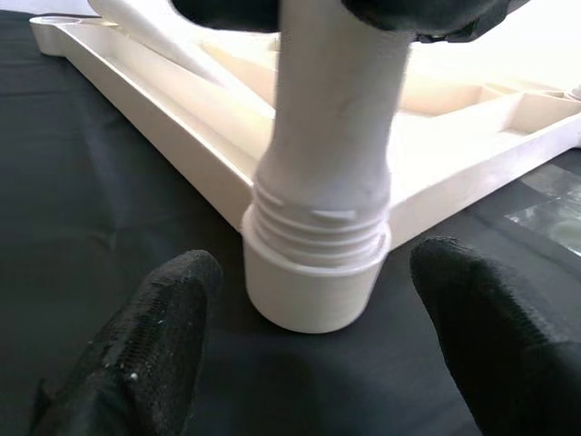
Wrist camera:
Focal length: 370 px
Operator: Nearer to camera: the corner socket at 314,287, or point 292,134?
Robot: Point 292,134.
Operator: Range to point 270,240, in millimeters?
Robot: Roughly 118 millimeters.
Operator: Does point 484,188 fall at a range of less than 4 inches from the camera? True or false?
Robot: False.
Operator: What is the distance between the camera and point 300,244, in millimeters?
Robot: Roughly 112 millimeters.
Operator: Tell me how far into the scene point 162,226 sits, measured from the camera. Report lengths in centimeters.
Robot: Roughly 18.4 centimeters.
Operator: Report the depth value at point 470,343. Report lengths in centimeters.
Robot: Roughly 7.3 centimeters.
